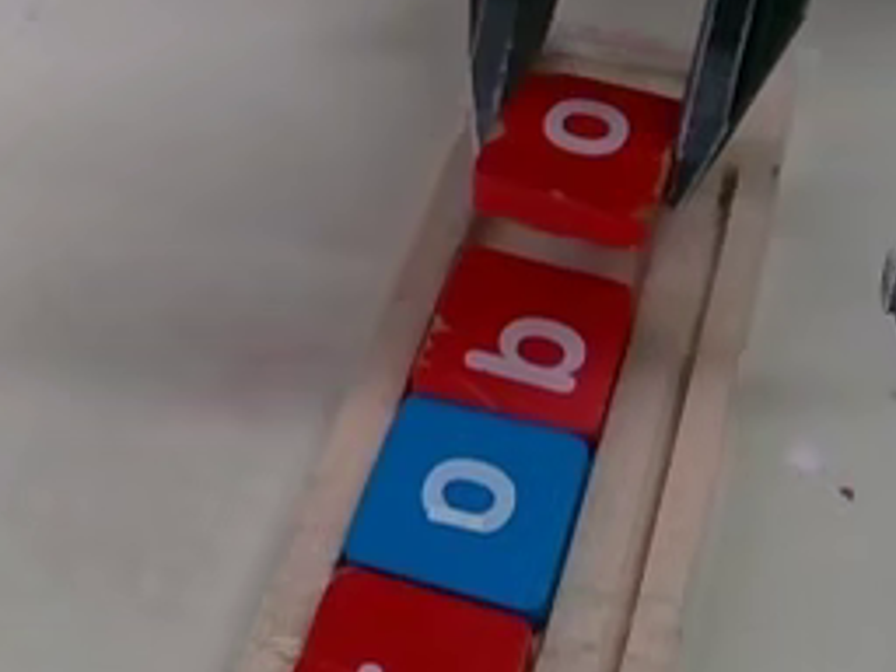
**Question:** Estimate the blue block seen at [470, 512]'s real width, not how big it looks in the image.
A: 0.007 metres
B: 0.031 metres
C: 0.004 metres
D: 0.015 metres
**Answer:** B

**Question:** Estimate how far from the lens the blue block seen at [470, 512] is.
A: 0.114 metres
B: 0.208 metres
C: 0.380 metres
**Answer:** B

